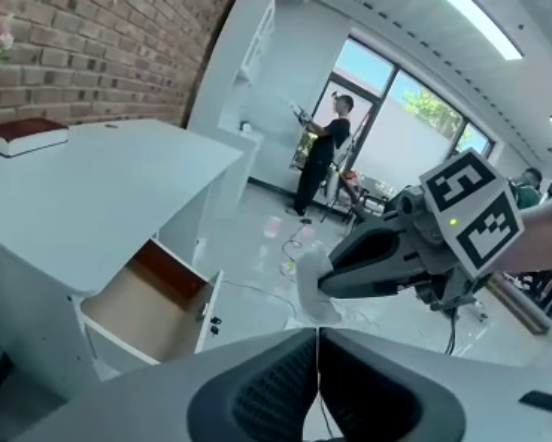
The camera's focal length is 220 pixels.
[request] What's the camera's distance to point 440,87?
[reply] About 2.64 m
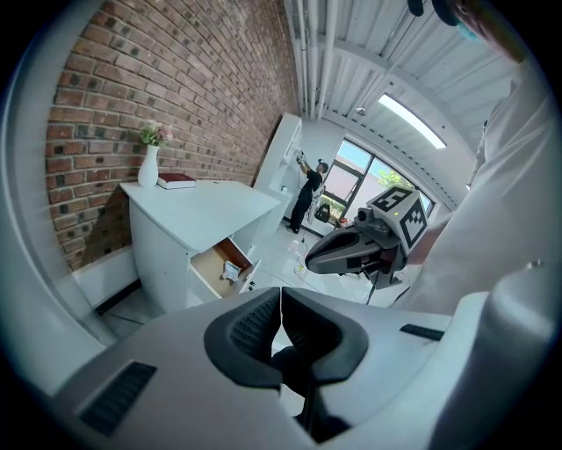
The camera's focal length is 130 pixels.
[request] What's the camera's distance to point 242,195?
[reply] About 1.16 m
